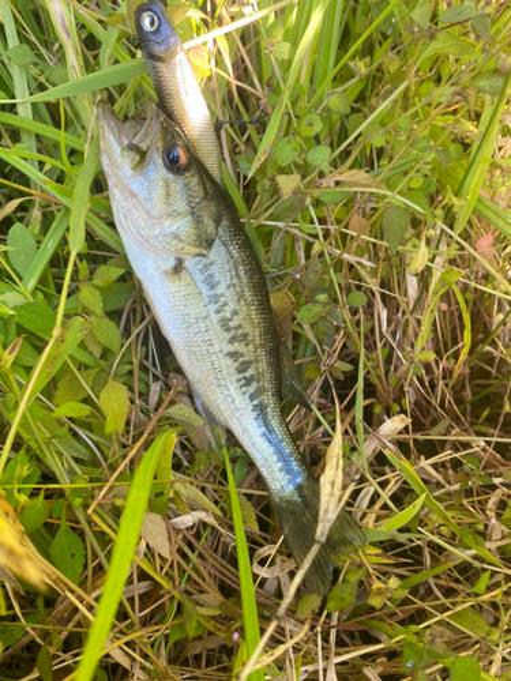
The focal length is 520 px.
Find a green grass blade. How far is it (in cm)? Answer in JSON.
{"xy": [94, 81], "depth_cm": 27.5}
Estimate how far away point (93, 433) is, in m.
0.314
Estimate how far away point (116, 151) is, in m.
0.273
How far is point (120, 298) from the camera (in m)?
0.327
